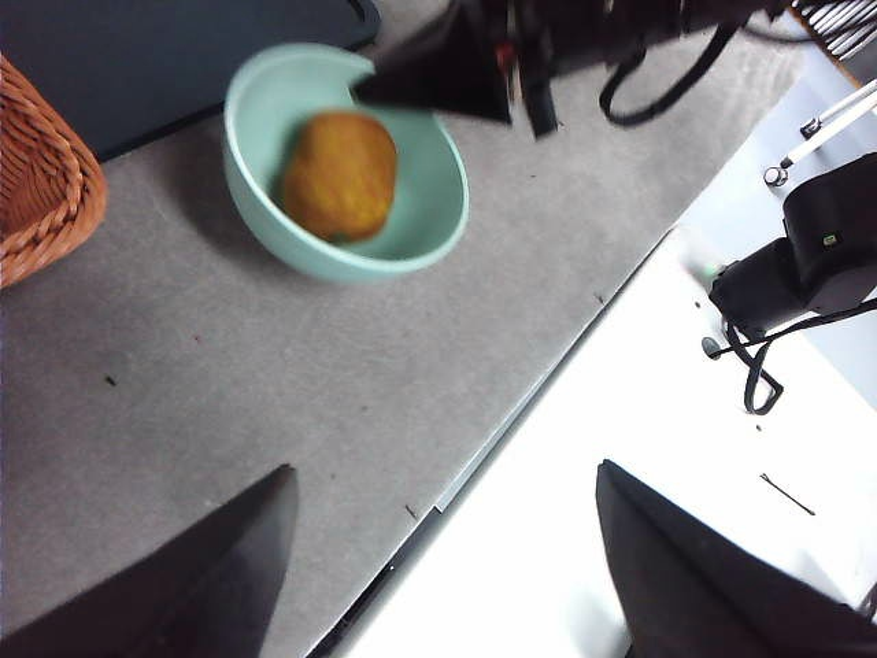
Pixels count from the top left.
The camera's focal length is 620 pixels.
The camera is 0.309 meters above the table.
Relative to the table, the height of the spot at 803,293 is 0.081 meters.
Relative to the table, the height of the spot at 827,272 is 0.110 meters.
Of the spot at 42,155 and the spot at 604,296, the spot at 42,155 is higher.
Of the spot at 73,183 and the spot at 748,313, the spot at 73,183 is higher.
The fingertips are 0.199 meters off the table.
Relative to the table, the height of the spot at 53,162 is 0.057 meters.
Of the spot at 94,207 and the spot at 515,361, the spot at 515,361 is lower.
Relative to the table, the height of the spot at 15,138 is 0.050 meters.
